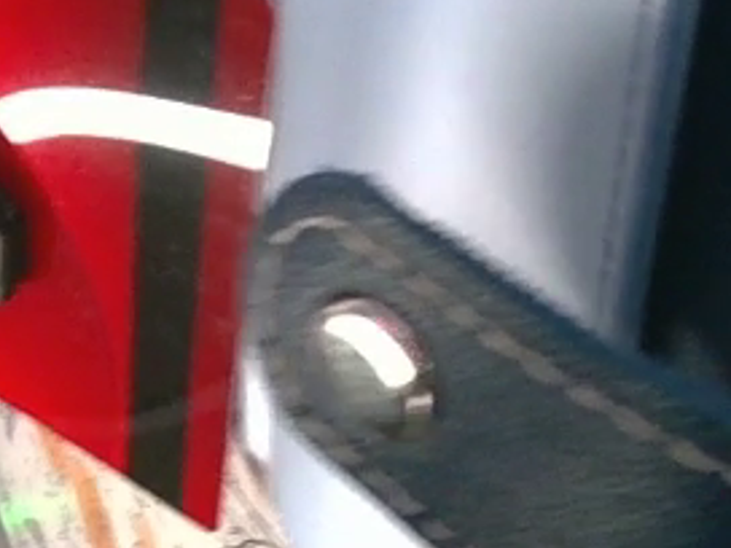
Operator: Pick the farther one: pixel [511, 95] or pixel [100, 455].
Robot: Pixel [100, 455]
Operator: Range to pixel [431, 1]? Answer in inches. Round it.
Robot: 3 inches
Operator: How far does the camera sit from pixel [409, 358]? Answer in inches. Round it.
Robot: 3 inches
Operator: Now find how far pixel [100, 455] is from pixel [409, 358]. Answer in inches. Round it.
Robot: 4 inches
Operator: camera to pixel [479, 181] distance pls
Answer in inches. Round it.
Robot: 3 inches
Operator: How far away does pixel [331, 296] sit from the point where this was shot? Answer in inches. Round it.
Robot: 3 inches
